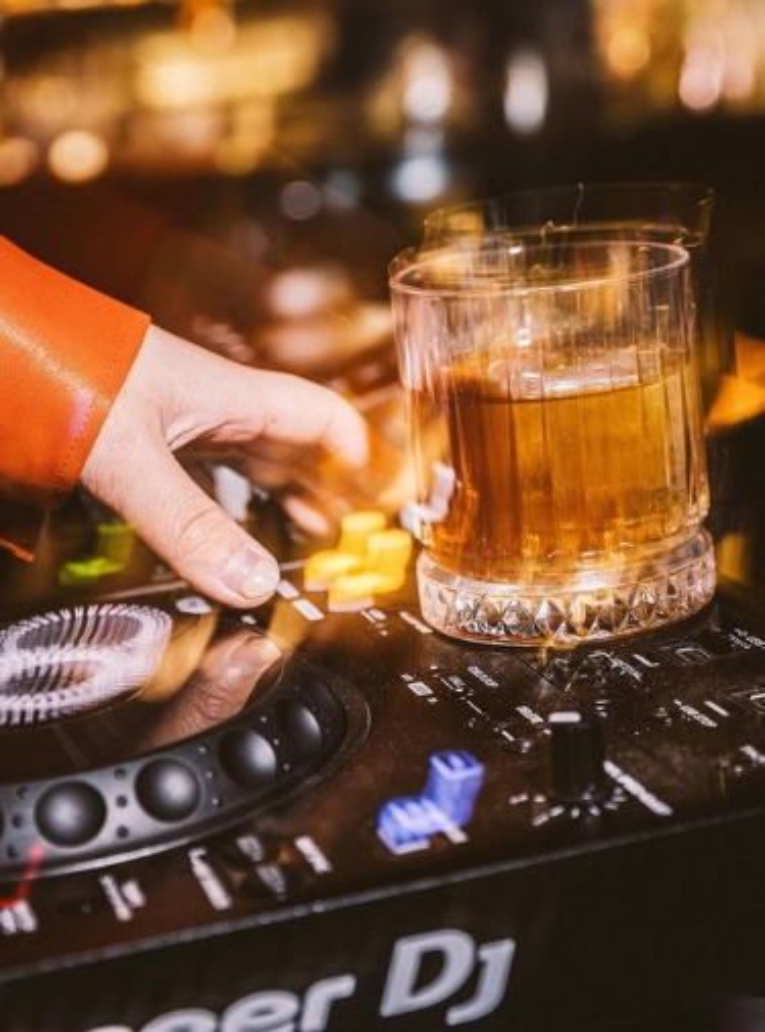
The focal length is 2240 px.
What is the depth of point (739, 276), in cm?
61.3
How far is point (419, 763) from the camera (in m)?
0.50
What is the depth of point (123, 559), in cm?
64.6
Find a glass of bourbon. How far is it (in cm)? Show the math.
Pixel: (553, 437)
Edges: (529, 237), (578, 641)
Size in the image = sqrt((578 - 529)^2 + (641 - 237)^2) = 407 px
True size: about 10.3 cm
Distance = focal length * true size / size in the image = 2240 * 10.3 / 407 = 56.7 cm
